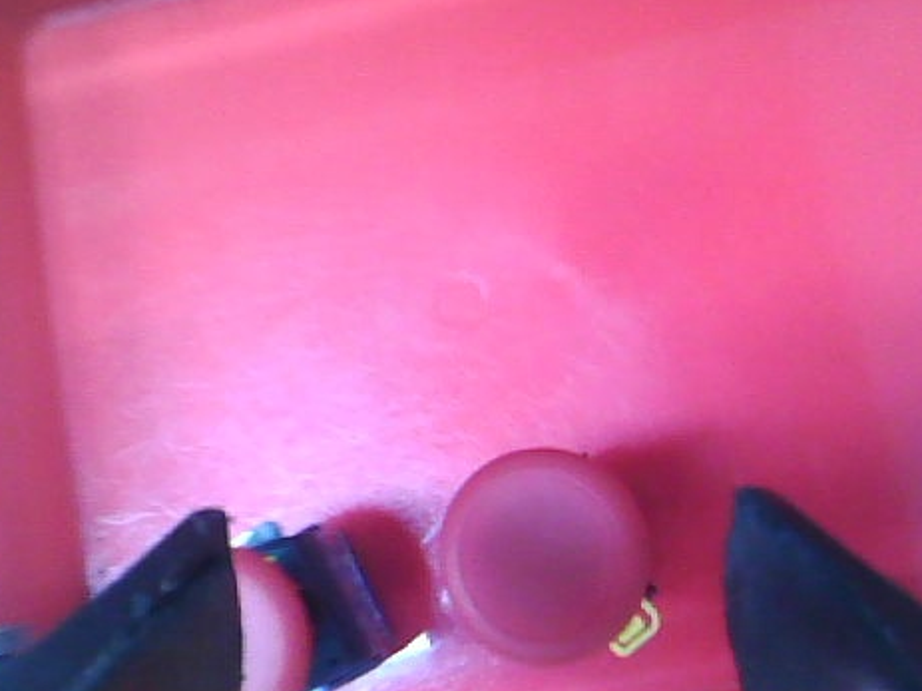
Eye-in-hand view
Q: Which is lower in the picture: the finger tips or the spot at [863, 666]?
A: the spot at [863, 666]
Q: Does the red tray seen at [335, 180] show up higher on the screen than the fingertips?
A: yes
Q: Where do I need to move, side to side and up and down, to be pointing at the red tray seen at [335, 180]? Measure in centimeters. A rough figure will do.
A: left 4 and up 1
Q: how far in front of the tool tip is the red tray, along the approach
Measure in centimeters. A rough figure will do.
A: 17
